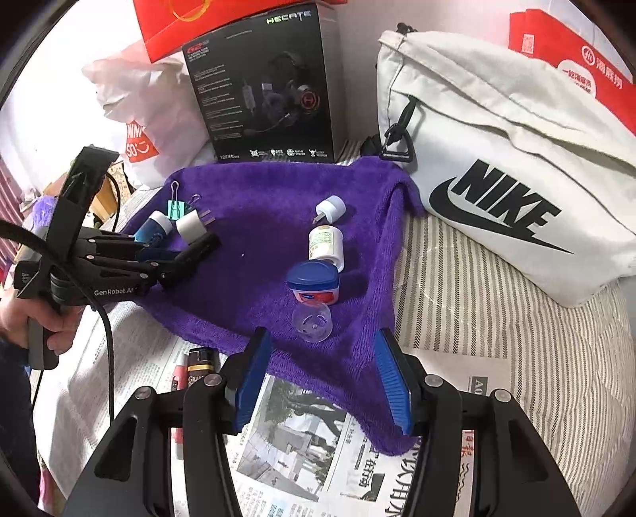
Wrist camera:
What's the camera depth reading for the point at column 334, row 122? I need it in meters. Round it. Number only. 0.29
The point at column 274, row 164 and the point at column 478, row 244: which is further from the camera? point at column 274, row 164
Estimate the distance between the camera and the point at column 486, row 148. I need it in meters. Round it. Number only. 0.14
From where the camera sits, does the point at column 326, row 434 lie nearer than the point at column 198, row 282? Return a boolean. true
